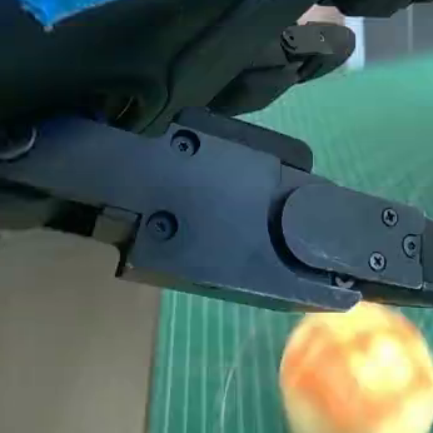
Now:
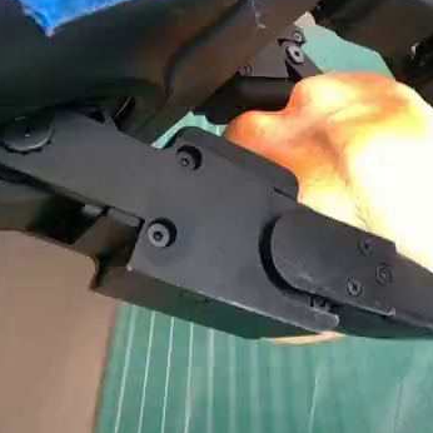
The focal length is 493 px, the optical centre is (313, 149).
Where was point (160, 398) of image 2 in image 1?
[204, 348]
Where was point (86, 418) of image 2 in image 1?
[145, 366]
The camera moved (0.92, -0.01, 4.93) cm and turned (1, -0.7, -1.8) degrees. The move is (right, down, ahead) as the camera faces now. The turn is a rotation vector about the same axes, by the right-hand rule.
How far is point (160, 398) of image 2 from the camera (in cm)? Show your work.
In image 1: (204, 348)
Lens distortion: small
Without the rotation = (204, 348) rotated by (-1, 0.7, 1.8) degrees = (203, 354)
Shift in y = 354 − 398 = -44 px
Pixels from centre = 354 − 149 = 205 px
Depth = (focal length × move down − pixels from centre × move ahead) ÷ shift = (493 × (-0.01) − 205 × 4.93) ÷ (-44) = (-4.93 − 1010.65) ÷ (-44) = -1015.58 ÷ (-44) = 23.1 cm
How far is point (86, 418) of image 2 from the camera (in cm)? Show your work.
In image 1: (145, 366)
Lens distortion: small
Without the rotation = (145, 366) rotated by (-1, 0.7, 1.8) degrees = (144, 370)
Shift in x = 144 − 86 = 58 px
Pixels from centre = 144 − 313 = -169 px
Depth = (focal length × move right − pixels from centre × move ahead) ÷ shift = (493 × 0.92 − (-169) × 4.93) ÷ 58 = (453.56 − (-833.17)) ÷ 58 = 1286.73 ÷ 58 = 22.2 cm
